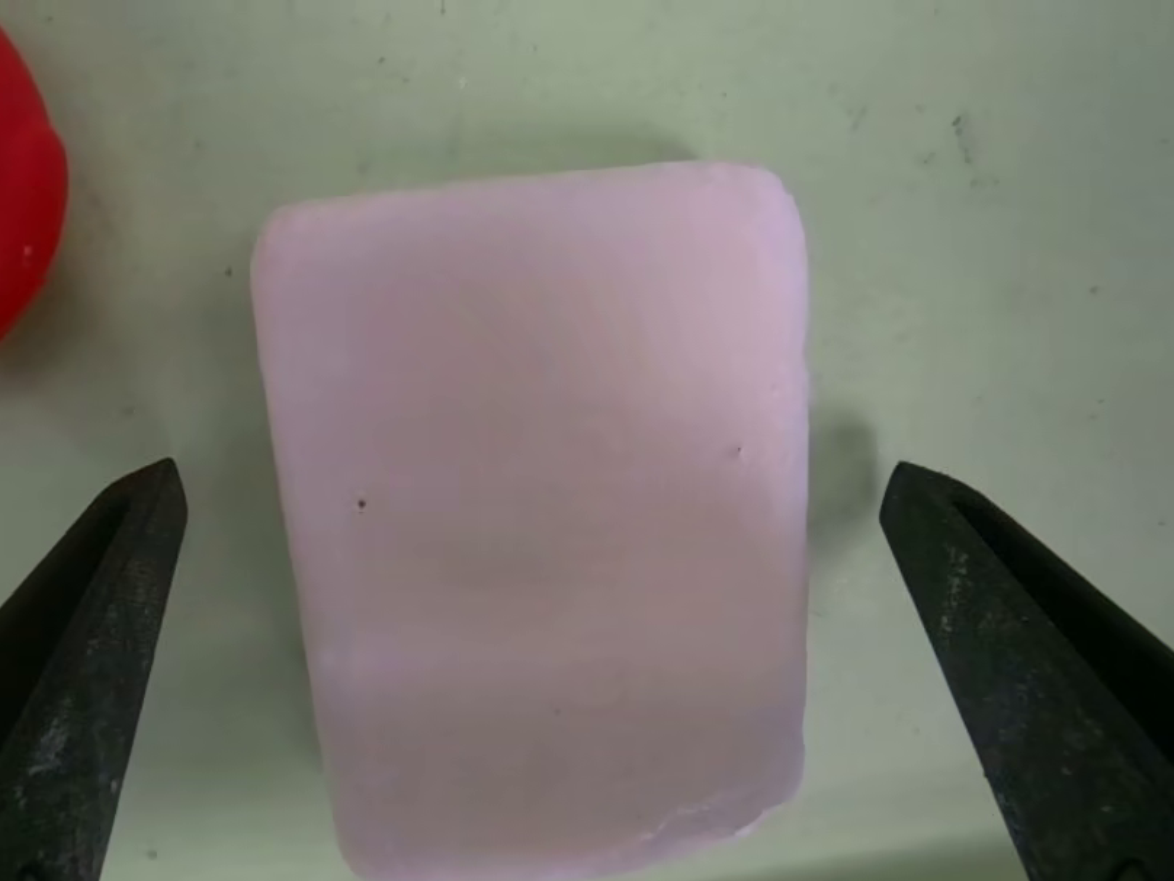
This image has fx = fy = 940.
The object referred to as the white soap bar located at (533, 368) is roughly 8.2 centimeters long.
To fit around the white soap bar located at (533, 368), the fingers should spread 5.7 centimeters.
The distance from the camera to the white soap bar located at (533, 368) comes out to 9.8 centimeters.
